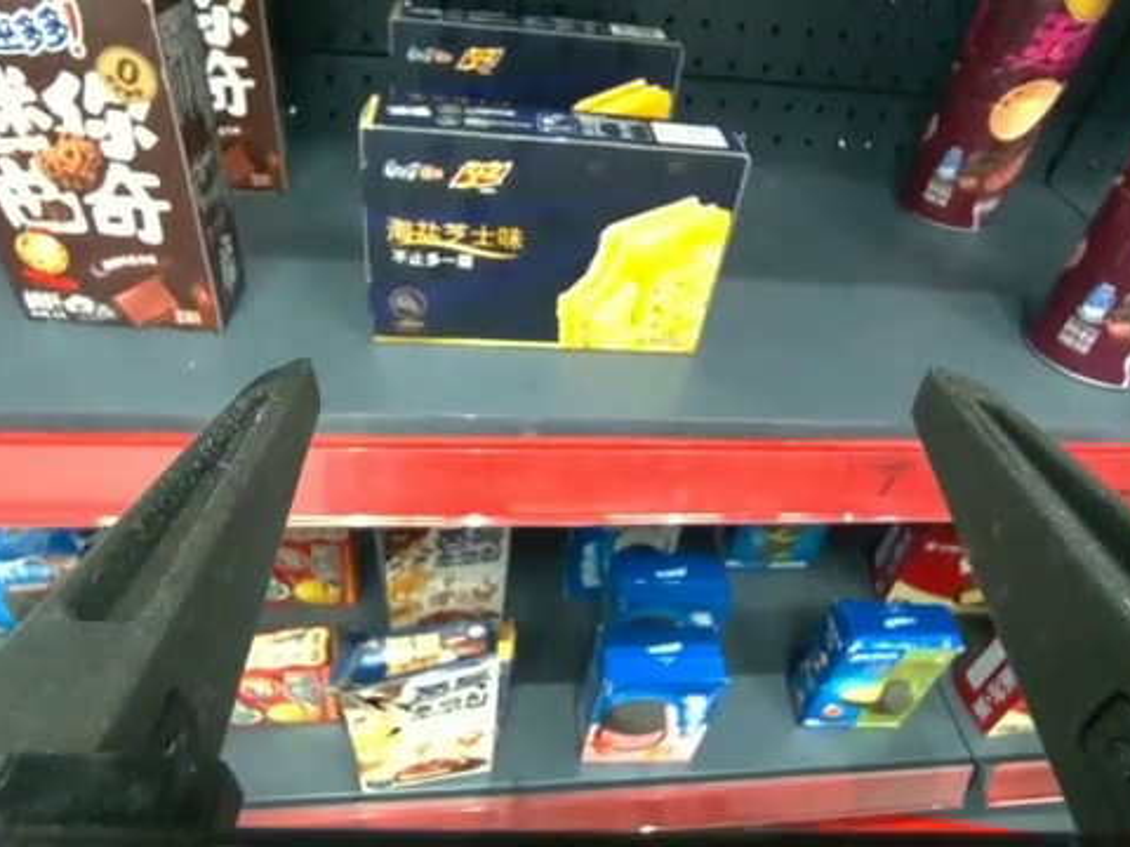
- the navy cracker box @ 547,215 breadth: 4.2 in
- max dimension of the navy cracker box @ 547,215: 6.3 in
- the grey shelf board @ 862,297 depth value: 18.2 in
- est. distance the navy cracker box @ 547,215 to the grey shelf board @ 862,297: 8.9 in
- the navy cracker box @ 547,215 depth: 13.2 in
